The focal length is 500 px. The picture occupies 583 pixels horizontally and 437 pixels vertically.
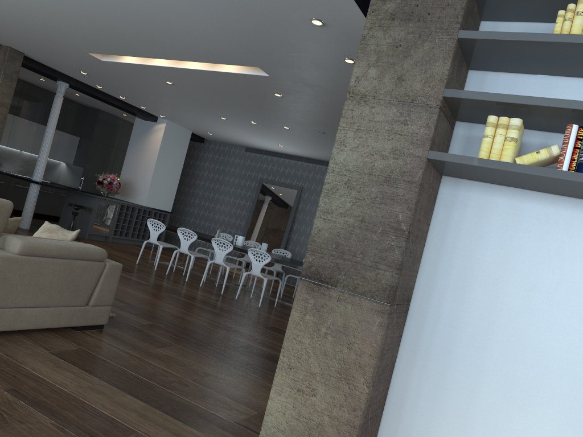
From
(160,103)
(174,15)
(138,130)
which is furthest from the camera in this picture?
(138,130)

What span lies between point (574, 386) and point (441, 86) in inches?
62.1

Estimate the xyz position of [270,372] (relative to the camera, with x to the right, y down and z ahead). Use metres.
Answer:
(-0.18, 1.33, 4.36)

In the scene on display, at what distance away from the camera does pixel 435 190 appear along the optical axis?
2.77 metres

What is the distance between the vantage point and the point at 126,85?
8955 mm

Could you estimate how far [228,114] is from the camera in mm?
9214

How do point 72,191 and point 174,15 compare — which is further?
point 72,191

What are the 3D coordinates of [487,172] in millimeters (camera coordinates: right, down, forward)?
(951, -223, 2456)

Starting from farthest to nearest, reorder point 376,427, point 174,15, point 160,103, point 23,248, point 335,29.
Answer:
point 160,103 → point 174,15 → point 335,29 → point 23,248 → point 376,427

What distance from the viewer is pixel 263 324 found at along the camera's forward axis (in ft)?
20.9

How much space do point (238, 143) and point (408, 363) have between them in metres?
10.3

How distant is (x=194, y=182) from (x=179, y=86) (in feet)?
18.2

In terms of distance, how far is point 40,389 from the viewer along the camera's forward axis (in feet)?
9.43

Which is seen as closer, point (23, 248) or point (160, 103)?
point (23, 248)

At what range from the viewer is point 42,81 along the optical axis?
10.8m

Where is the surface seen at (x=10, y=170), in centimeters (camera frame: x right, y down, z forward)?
(-660, -112, 1185)

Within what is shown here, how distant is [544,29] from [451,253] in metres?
1.29

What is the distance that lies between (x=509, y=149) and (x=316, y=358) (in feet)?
4.54

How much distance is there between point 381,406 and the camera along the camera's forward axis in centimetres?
273

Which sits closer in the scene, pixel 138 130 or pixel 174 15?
pixel 174 15

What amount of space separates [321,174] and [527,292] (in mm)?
9269

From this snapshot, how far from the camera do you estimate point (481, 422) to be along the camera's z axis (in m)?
2.57

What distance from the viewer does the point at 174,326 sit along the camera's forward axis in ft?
16.8
